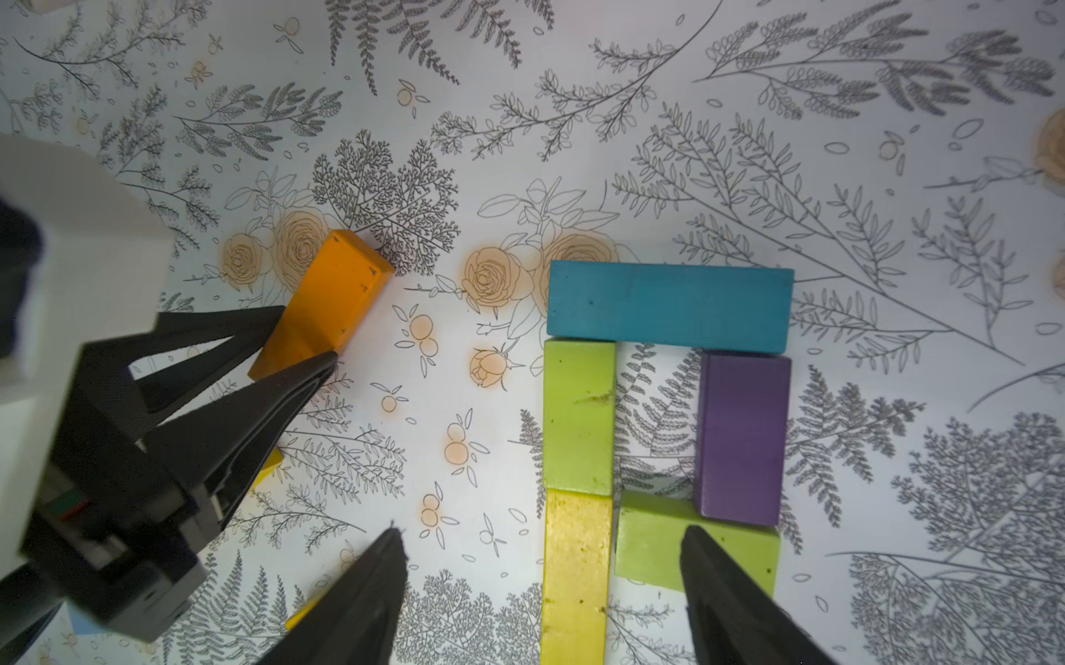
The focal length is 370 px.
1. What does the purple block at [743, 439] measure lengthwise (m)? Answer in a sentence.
The physical length of the purple block at [743, 439] comes to roughly 0.061 metres.
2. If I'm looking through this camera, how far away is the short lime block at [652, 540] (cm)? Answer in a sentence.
The camera sees the short lime block at [652, 540] at a depth of 15.1 centimetres.
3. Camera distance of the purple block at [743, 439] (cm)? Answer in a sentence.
The camera is separated from the purple block at [743, 439] by 14.1 centimetres.
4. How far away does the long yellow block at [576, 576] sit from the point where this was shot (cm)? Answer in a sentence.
The range from the camera to the long yellow block at [576, 576] is 16.1 centimetres.
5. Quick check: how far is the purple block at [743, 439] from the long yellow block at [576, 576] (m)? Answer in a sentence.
The 3D distance between the purple block at [743, 439] and the long yellow block at [576, 576] comes to 0.088 metres.
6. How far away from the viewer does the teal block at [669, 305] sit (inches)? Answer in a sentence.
The teal block at [669, 305] lies at roughly 5.6 inches from the camera.
